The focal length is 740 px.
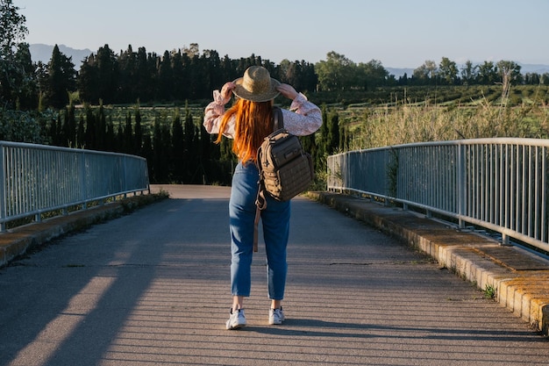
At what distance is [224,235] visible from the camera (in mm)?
11031

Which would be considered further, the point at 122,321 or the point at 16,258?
the point at 16,258

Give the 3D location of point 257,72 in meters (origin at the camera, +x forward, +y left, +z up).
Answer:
(5.46, 0.13, 0.82)

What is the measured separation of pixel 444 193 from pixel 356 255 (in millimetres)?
1962

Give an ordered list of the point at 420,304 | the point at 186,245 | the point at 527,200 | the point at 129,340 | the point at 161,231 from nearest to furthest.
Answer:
the point at 129,340 → the point at 420,304 → the point at 527,200 → the point at 186,245 → the point at 161,231

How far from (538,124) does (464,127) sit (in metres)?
2.02

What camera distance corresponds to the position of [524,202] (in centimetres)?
698

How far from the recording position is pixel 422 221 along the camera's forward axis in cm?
1091

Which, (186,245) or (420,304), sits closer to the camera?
(420,304)

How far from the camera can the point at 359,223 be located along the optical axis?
1336 centimetres

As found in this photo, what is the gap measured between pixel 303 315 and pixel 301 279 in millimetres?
1530

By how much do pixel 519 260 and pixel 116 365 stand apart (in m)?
4.26

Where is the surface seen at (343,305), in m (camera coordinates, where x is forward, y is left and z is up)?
(6.17, -0.58, -1.02)

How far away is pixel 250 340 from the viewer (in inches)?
200

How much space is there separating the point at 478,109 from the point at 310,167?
983 cm

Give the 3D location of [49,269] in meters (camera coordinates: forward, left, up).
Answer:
(7.98, 2.44, -0.94)

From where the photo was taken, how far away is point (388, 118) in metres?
20.0

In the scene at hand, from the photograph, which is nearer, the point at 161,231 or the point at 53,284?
the point at 53,284

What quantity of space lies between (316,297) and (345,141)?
24.3m

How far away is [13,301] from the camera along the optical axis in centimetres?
633

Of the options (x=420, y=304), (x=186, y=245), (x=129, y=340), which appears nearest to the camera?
(x=129, y=340)

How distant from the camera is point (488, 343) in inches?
196

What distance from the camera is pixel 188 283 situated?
7082mm
